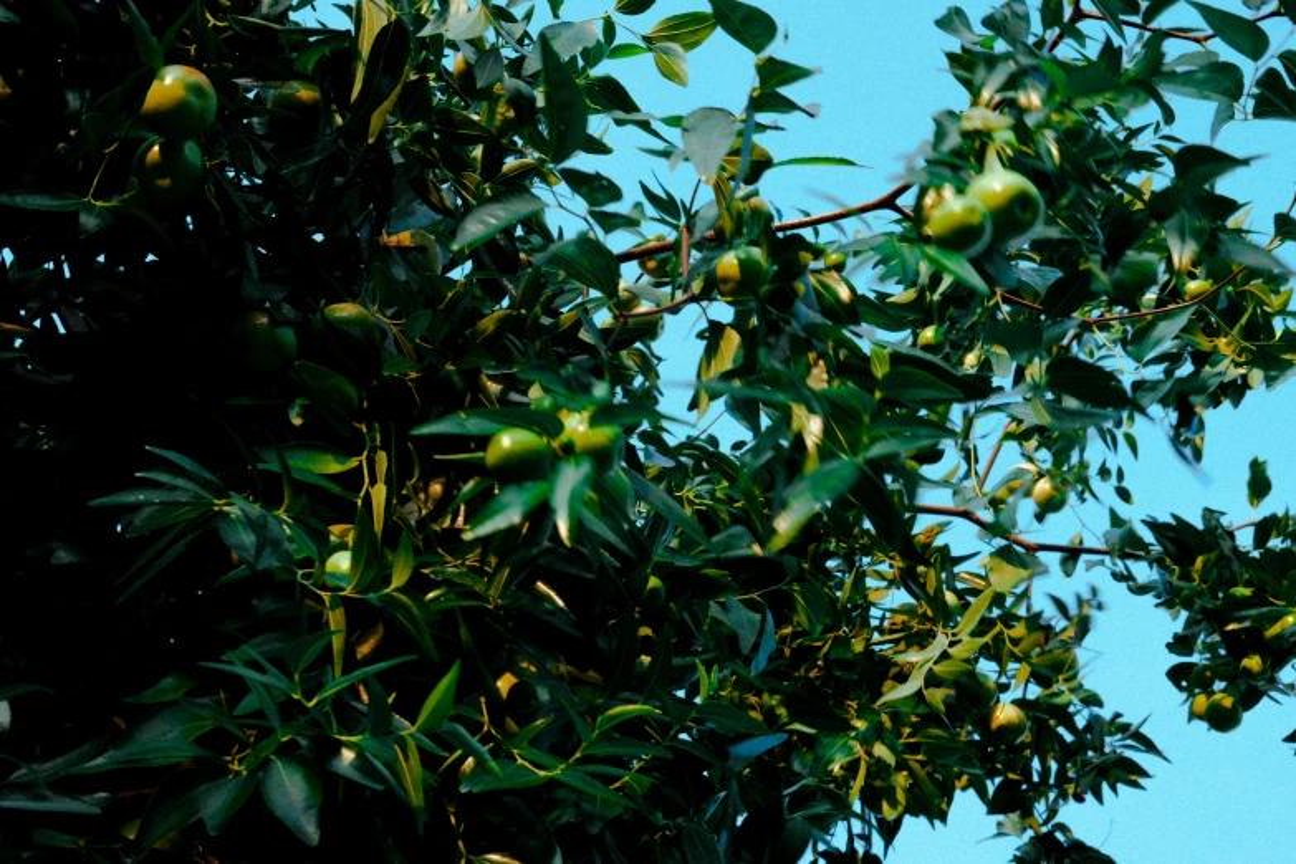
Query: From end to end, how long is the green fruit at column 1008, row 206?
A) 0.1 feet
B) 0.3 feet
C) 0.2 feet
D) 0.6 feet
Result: C
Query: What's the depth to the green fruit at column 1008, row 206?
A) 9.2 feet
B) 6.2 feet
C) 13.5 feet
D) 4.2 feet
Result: D
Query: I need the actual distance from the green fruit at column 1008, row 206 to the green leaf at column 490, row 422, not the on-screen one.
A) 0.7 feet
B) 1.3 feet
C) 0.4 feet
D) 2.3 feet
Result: B
